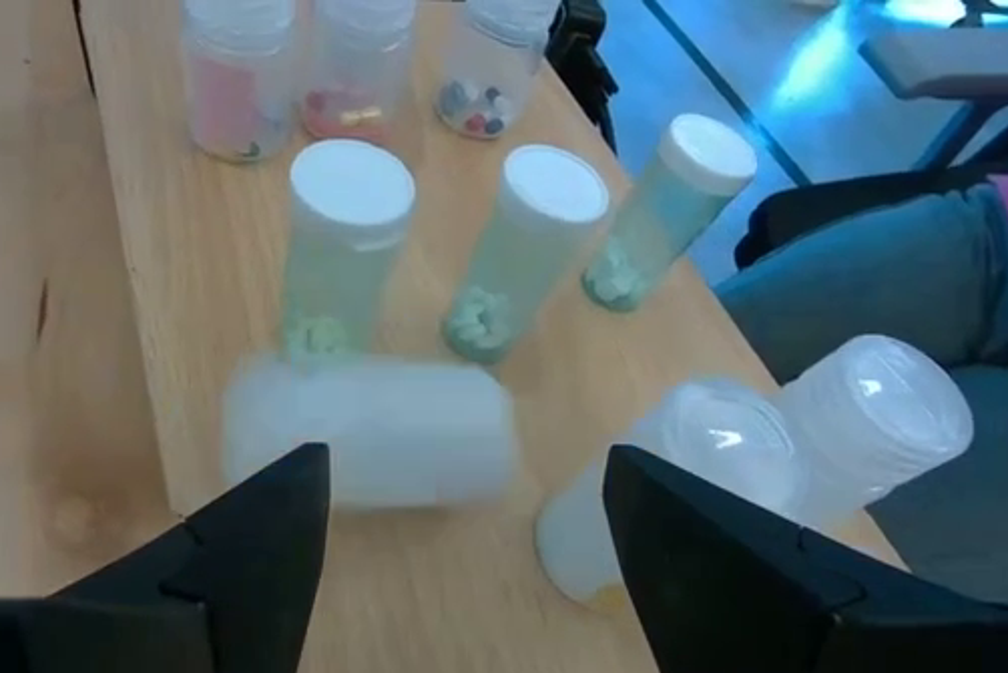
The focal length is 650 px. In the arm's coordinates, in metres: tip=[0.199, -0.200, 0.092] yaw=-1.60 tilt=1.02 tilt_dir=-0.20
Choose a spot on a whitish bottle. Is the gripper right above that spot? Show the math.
Whitish bottle: pixel (370, 434)
Spot straight below the gripper: (384, 595)
Gap right in the image ≈ -0.012 m
Gap up in the image ≈ 0.025 m
Image right, in the arm's axes = (cos(yaw), sin(yaw)) = (cos(-1.60), sin(-1.60)) = (-0.029, -1.000)
Image up, in the arm's axes = (-sin(yaw), cos(yaw)) = (1.000, -0.029)
Move = gap right × image right + gap up × image up = -0.012 × (-0.029, -1.000) + 0.025 × (1.000, -0.029) = (0.025, 0.011) m
New position = tip + move = (0.199, -0.200) + (0.025, 0.011) = (0.224, -0.189) m
Distance to move = √(0.025² + 0.011²) = 0.027 m
Lined up (within 0.02 m)? 0.027 ≥ 0.02, so no
